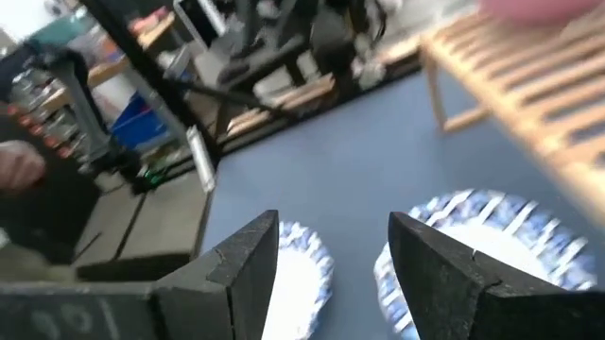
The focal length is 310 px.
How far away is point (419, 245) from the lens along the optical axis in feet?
0.26

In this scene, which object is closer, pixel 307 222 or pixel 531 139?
pixel 531 139

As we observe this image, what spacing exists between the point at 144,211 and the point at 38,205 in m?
1.14

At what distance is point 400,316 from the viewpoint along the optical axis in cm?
29.6

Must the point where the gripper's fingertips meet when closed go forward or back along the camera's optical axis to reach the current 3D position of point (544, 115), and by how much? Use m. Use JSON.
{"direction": "forward", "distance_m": 0.133}

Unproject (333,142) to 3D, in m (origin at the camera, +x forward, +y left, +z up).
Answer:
(0.638, -0.050, 0.065)

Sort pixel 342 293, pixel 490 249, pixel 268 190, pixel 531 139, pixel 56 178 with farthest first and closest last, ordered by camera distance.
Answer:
1. pixel 56 178
2. pixel 268 190
3. pixel 342 293
4. pixel 490 249
5. pixel 531 139

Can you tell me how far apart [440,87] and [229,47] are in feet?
3.23

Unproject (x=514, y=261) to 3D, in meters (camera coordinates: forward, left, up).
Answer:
(0.323, -0.220, -0.094)

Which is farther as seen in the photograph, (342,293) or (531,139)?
(342,293)

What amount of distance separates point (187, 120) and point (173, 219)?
236.8cm

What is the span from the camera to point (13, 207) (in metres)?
2.95

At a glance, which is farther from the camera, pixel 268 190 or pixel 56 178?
pixel 56 178

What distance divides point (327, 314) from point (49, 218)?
158.52 inches

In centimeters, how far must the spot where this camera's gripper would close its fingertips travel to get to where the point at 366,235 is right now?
34.8

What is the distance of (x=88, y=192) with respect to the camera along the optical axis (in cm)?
376.5

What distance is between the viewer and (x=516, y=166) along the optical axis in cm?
41.8

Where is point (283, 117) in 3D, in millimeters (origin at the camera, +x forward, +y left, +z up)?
(781, 66, 142)

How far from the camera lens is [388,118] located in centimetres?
61.8

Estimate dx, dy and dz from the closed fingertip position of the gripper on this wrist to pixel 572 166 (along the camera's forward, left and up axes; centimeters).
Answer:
(9.2, -16.5, 2.3)

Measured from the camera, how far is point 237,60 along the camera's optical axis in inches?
41.80

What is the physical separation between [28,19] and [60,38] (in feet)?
2.05

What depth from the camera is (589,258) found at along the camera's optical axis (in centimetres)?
26.1

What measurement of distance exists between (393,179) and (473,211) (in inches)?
6.10

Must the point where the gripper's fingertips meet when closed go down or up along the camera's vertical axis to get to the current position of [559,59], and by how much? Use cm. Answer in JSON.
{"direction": "up", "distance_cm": 12.3}

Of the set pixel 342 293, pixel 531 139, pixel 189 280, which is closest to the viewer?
pixel 189 280

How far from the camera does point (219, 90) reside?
701 millimetres
